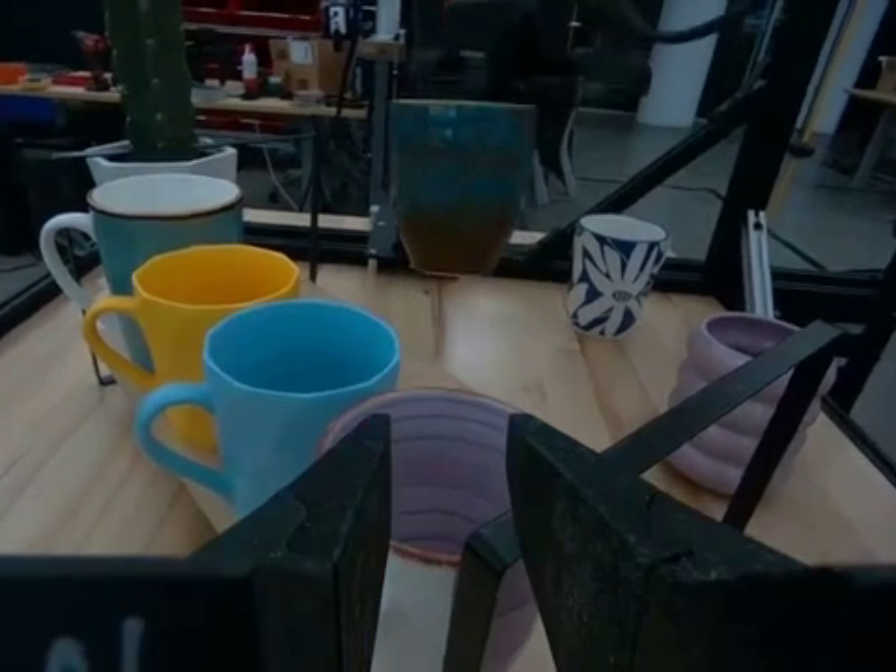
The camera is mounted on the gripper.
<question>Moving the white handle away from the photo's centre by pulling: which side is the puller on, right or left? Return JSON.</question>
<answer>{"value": "left"}</answer>
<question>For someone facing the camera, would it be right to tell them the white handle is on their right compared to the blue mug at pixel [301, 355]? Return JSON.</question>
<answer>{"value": "yes"}</answer>
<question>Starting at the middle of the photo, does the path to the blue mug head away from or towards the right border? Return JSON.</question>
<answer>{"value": "away from"}</answer>
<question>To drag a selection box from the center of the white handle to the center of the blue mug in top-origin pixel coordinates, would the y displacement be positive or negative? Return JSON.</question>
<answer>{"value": "positive"}</answer>
